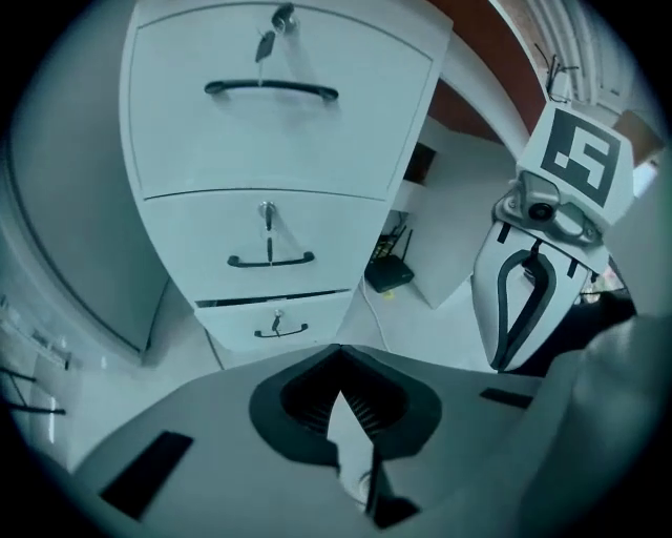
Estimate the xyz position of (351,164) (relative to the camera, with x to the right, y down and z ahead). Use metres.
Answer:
(0.015, -0.114, 0.156)

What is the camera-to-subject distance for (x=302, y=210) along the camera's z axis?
17.8cm

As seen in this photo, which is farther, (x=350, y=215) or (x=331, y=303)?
(x=331, y=303)

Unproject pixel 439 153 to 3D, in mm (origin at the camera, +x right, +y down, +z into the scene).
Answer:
(454, -512, 548)

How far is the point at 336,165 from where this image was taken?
15.3 centimetres

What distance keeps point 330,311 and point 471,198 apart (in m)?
0.654

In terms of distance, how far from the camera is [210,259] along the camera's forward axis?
177mm

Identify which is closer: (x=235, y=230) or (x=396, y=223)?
(x=235, y=230)

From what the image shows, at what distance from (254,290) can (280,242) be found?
105mm

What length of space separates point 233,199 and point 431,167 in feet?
2.705

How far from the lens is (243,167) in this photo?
0.125 metres

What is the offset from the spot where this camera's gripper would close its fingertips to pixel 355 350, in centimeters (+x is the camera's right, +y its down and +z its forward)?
(0.4, 0.2, -1.1)

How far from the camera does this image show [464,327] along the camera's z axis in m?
0.637

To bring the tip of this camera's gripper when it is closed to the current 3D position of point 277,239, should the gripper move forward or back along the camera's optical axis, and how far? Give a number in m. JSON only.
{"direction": "forward", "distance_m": 0.082}

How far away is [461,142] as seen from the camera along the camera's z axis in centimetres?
43.7

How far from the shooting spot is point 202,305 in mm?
230

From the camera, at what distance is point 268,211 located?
15.1cm

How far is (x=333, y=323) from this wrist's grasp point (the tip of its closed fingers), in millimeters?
317

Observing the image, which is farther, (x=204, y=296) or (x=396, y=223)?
(x=396, y=223)

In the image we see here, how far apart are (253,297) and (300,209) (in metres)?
0.178

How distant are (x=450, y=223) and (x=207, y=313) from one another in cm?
83.6

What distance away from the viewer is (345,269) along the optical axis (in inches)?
10.93

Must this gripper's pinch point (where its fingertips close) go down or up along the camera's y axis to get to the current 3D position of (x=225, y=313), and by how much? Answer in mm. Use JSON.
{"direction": "down", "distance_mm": 29}

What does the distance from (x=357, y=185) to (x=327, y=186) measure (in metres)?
0.037

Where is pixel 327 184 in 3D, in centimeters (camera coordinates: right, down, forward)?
(-1.2, -9.3, 16.5)

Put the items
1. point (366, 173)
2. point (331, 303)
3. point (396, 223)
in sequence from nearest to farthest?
point (366, 173) → point (331, 303) → point (396, 223)

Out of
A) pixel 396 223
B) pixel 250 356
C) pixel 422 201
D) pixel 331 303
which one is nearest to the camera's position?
pixel 331 303
